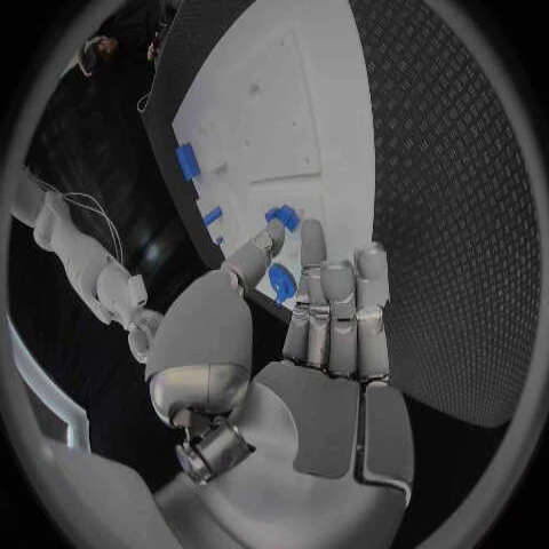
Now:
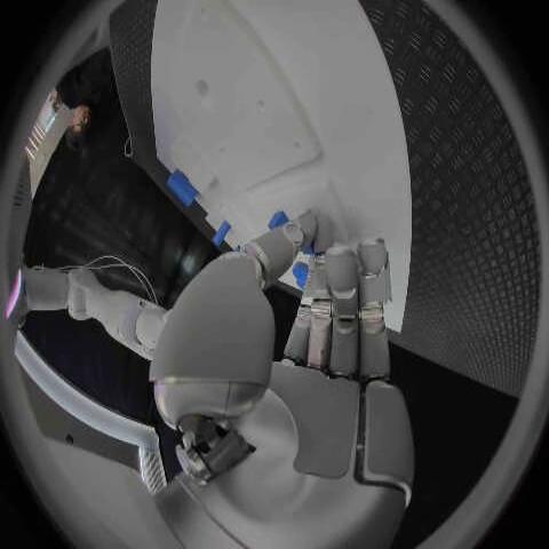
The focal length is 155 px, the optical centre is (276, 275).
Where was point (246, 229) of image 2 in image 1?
[235, 219]
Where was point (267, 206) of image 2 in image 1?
[262, 202]
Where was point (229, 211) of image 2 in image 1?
[224, 198]
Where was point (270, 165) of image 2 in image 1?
[281, 168]
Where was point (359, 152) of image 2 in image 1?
[345, 179]
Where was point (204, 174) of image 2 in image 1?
[217, 157]
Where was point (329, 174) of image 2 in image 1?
[322, 189]
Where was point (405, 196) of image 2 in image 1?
[370, 216]
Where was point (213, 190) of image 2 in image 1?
[217, 174]
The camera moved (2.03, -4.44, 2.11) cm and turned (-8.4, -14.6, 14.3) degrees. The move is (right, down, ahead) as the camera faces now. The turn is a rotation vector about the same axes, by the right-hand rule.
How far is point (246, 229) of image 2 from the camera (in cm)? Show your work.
In image 1: (235, 219)
Lens distortion: too large to triangulate
Depth ≈ 25.0 cm
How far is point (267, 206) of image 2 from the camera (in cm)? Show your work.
In image 1: (262, 202)
Lens distortion: too large to triangulate
Depth ≈ 16.6 cm
